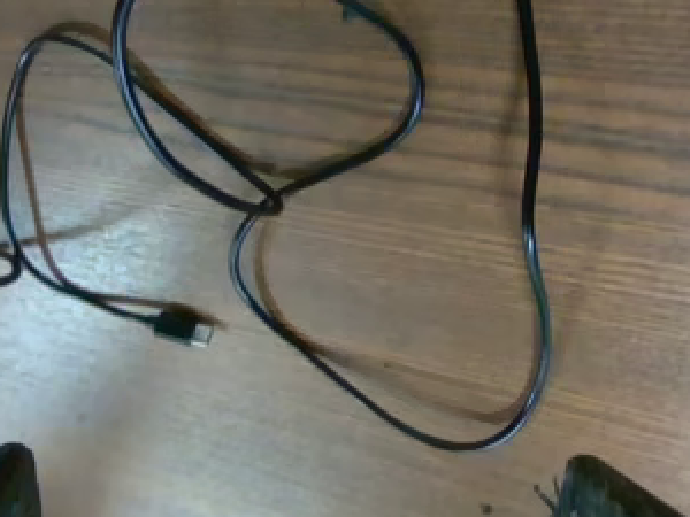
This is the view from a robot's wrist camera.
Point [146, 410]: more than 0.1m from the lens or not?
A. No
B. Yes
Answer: B. Yes
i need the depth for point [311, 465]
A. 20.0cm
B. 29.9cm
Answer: B. 29.9cm
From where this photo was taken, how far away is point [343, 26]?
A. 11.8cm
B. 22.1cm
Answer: B. 22.1cm
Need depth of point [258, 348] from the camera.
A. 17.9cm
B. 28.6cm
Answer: B. 28.6cm
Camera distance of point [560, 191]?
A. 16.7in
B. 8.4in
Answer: B. 8.4in
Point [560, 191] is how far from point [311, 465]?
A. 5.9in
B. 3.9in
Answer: A. 5.9in
